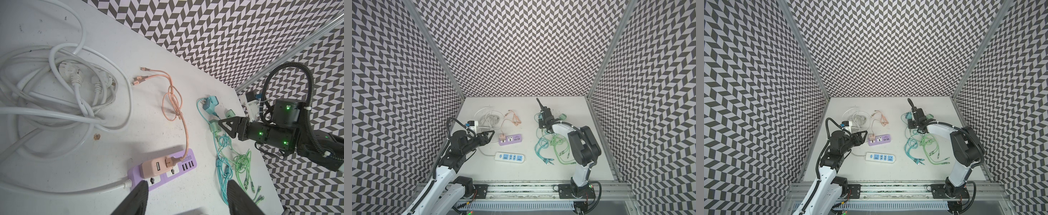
Q1. tool tip to the purple strip at (134, 173), distance please
Report lengths in inches. A rough figure will do. Spell it out.
A1. Six inches.

